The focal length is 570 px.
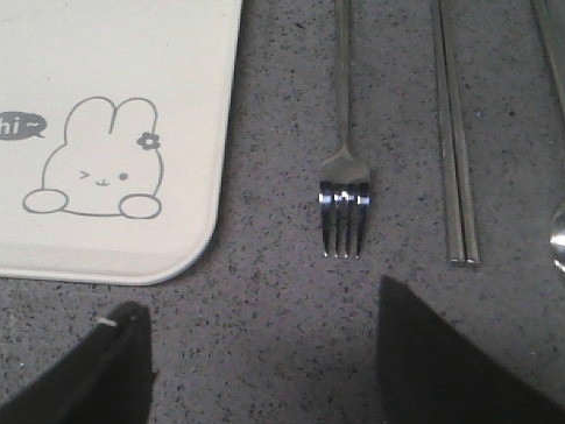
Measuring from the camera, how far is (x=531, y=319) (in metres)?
0.260

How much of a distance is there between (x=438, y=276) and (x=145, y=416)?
0.186 metres

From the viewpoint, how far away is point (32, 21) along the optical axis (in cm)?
32.7

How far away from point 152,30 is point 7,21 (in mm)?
86

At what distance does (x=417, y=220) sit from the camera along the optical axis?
0.280 meters

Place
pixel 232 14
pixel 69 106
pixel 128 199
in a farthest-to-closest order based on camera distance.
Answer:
1. pixel 232 14
2. pixel 69 106
3. pixel 128 199

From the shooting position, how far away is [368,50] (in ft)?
1.063

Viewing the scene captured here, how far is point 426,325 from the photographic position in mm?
99

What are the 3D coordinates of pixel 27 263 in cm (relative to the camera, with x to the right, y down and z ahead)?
(-11.9, 2.4, 26.5)

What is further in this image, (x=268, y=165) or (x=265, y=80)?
(x=265, y=80)

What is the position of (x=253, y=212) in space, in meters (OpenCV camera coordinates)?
(-0.014, 0.000, 0.280)

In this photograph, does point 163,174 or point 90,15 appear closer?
point 163,174

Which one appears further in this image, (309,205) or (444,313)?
(309,205)

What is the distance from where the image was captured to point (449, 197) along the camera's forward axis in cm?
28.5

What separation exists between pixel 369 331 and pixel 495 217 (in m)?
0.084

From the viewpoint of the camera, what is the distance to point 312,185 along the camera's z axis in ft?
0.942

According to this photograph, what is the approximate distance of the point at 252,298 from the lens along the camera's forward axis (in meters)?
0.262

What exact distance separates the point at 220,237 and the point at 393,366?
172 millimetres

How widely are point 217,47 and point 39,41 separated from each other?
10.3cm

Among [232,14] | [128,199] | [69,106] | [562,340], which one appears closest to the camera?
[562,340]

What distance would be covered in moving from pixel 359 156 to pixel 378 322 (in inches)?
3.34

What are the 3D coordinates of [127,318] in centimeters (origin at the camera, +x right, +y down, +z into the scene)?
(-2.8, 1.9, 10.2)

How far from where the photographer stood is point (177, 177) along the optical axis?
28.5cm
